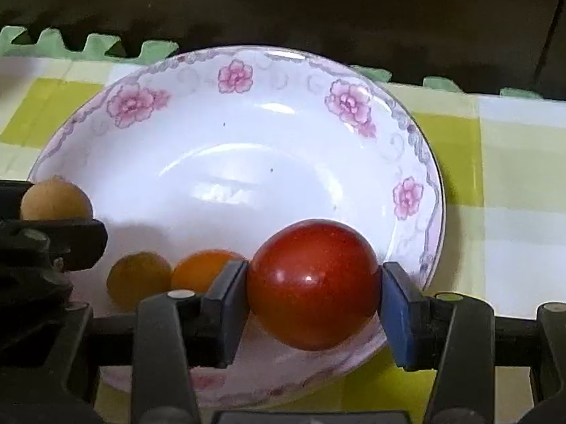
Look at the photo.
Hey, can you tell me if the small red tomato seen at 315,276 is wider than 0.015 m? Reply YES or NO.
YES

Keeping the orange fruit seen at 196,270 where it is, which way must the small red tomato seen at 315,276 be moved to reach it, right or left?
left

